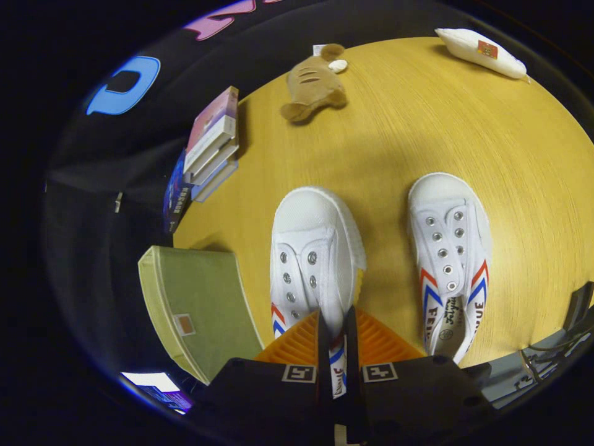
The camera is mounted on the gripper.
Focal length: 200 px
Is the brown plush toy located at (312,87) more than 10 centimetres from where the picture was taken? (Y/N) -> Y
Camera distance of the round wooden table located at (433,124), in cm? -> Its depth is about 20.0 centimetres.
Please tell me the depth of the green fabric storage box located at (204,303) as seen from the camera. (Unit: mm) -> Looks like 286 millimetres.
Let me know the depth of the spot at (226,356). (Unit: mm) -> Estimated at 258 millimetres.
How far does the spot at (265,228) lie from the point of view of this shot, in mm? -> Roughly 350 millimetres.
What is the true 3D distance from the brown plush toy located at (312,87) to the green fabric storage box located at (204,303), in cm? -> ~44.5 centimetres
